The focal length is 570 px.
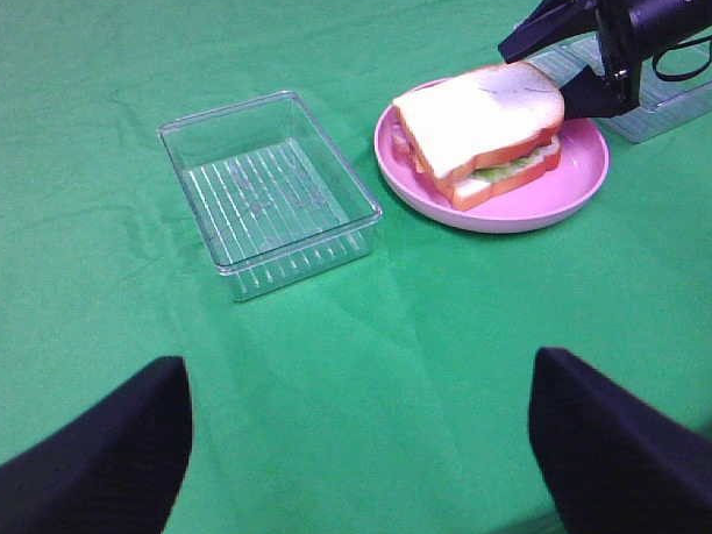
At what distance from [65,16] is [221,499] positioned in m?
0.676

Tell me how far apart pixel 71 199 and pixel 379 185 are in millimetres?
281

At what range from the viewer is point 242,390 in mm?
400

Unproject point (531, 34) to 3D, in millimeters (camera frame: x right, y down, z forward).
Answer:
(139, -185, 451)

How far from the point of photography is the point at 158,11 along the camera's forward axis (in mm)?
753

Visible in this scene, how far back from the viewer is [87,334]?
1.410ft

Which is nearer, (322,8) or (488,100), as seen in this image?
(488,100)

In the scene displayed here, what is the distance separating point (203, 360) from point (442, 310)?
18.1cm

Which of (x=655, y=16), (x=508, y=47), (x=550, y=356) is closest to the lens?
(x=550, y=356)

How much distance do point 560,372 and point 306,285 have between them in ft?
1.180

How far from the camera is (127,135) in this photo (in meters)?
0.583

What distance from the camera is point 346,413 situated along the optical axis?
388mm

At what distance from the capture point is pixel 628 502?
0.085 m

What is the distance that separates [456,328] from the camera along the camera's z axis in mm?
431

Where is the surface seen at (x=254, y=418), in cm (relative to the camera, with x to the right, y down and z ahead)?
(-6.7, 10.0, 38.7)

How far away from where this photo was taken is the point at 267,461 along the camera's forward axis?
0.369 m

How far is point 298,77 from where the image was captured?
2.132ft

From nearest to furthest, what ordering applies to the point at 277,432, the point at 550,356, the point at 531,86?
the point at 550,356 < the point at 277,432 < the point at 531,86

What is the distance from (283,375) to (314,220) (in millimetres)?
152

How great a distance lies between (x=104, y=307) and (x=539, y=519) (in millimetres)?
337

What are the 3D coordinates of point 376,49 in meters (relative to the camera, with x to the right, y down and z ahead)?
(0.025, -0.264, 0.688)

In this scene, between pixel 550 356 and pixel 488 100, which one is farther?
pixel 488 100

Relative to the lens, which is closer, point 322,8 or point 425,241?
point 425,241
